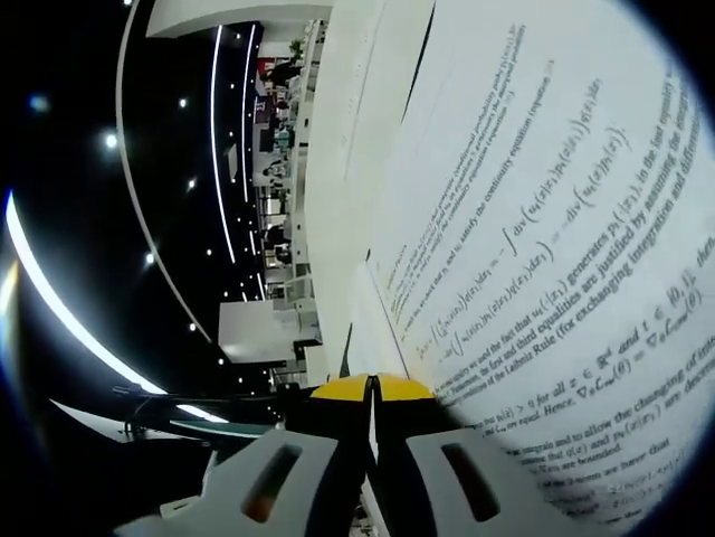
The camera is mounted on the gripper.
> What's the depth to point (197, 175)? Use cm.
325.7 cm
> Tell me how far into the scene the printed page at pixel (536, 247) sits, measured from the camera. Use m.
0.044 m
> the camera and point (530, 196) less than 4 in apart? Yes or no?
yes
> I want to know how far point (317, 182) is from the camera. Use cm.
48.8 cm
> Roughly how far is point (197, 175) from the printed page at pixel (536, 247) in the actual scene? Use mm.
4869 mm
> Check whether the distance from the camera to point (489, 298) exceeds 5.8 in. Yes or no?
no
